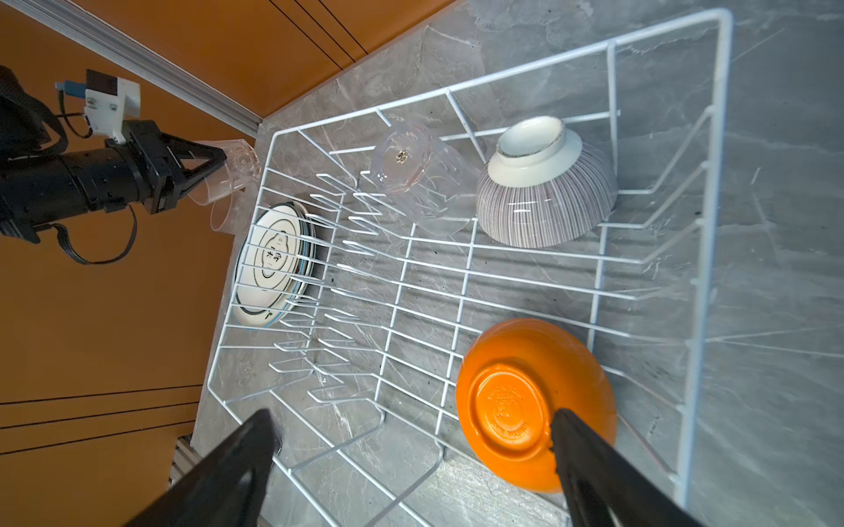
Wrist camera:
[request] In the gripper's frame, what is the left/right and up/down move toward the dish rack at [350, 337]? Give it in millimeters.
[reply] left 81 mm, down 189 mm
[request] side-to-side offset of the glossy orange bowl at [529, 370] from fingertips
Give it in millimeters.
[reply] right 79 mm
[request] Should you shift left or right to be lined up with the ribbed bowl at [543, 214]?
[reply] right
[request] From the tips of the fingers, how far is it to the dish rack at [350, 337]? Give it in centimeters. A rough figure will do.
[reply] around 33 cm
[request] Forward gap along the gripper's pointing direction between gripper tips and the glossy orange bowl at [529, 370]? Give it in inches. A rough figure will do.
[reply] around 3 in
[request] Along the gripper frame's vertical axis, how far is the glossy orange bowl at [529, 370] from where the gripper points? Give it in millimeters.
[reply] down 63 mm
